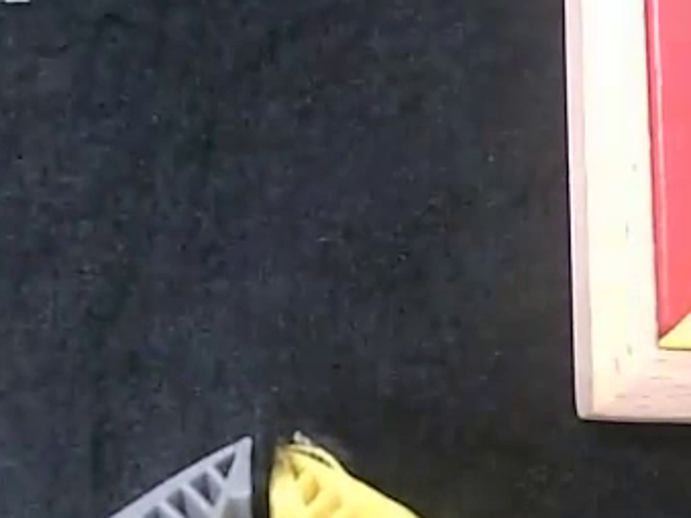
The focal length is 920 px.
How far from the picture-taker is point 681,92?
0.14 m

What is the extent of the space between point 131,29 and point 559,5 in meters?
0.07

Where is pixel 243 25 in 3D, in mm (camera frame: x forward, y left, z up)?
(150, 16, 37)

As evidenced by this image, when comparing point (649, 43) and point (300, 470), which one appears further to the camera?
point (649, 43)

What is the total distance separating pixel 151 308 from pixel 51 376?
0.02 meters

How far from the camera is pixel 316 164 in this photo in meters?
0.15

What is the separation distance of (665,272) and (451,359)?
3.4 cm

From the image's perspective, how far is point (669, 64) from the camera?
145 mm

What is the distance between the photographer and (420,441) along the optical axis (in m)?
0.14

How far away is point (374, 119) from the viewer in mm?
148

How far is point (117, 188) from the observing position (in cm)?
14.6

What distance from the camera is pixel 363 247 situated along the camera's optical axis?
0.14 metres

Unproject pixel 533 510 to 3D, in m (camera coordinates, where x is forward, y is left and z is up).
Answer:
(0.139, -0.028, -0.038)

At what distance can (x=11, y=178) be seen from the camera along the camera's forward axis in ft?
0.48

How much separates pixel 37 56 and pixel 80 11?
0.39 inches

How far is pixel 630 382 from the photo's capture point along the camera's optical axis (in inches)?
5.37

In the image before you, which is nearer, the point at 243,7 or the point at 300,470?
the point at 300,470

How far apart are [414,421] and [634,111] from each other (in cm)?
5.8

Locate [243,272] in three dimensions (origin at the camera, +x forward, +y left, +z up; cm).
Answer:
(14.4, 1.6, -0.2)

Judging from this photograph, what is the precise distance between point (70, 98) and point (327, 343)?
0.06 m
